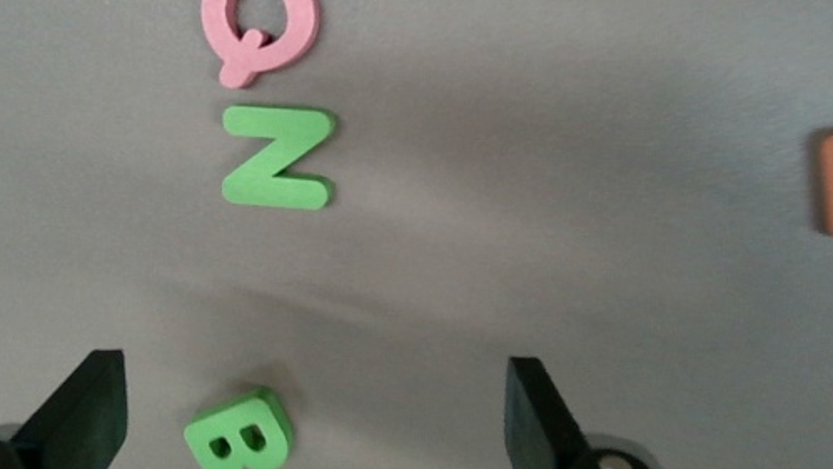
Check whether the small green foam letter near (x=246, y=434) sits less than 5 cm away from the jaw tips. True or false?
false
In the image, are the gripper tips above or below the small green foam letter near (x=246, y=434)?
above
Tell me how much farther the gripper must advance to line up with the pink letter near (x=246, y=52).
3 cm
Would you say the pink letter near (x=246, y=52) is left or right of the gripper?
left
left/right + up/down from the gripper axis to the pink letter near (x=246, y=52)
left by 2 cm, up by 9 cm
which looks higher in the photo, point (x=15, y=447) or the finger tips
the finger tips
